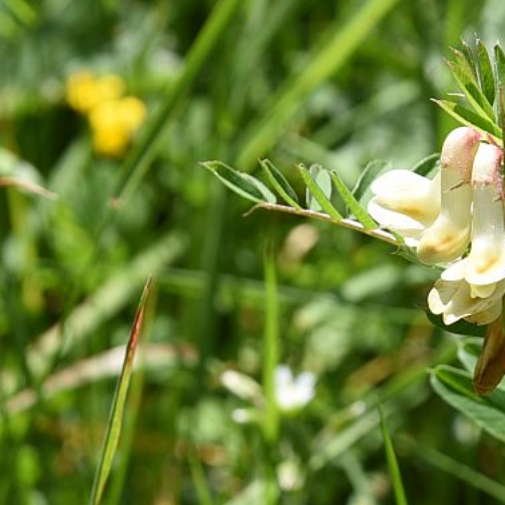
> what is distance of the pink tinged flower bud near (485,225) to the camera
I need it in centimetres. A rough figure will do. Number only.
30
